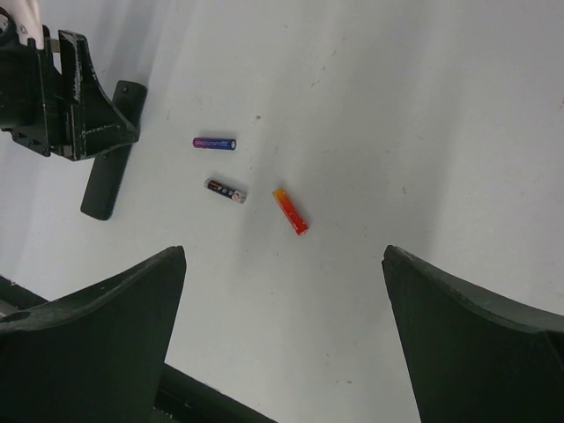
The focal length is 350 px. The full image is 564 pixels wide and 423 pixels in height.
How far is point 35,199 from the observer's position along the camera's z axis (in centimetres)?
42.0

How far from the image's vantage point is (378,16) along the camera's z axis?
0.278 m

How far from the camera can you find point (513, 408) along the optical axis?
0.069m

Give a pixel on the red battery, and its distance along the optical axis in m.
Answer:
(290, 211), 0.284 m

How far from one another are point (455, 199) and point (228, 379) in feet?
0.785

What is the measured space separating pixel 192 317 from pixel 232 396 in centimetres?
7.8

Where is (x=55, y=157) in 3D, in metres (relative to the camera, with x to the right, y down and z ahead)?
(-0.278, -0.068, 0.413)

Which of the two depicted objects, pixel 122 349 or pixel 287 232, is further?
pixel 287 232

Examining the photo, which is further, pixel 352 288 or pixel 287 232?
pixel 287 232

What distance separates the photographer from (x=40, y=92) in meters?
0.257

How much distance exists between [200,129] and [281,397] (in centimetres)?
25.3

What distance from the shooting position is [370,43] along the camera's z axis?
10.99 inches

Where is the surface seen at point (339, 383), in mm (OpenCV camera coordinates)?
(42, 132, 266)

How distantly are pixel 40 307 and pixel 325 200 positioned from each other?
0.222 meters

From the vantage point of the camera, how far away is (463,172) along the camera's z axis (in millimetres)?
245

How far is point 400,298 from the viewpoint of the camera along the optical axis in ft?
0.420

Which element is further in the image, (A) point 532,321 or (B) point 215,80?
(B) point 215,80

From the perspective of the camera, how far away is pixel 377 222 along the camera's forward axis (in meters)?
0.265
